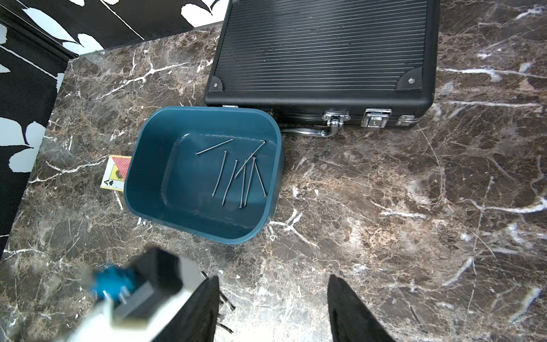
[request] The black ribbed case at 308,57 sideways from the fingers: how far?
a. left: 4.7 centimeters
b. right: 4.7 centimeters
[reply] b. right: 4.7 centimeters
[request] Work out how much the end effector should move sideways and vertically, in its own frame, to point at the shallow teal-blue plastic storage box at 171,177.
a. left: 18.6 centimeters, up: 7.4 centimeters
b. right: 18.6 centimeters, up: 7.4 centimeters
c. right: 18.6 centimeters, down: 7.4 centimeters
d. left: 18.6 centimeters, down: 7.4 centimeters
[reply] d. left: 18.6 centimeters, down: 7.4 centimeters
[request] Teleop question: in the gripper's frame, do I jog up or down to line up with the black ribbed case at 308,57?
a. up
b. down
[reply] a. up
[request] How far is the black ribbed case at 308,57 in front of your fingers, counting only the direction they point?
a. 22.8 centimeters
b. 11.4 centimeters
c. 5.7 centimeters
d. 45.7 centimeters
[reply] a. 22.8 centimeters
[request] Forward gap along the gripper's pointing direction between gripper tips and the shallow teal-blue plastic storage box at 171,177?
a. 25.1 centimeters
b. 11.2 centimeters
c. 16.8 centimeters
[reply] a. 25.1 centimeters
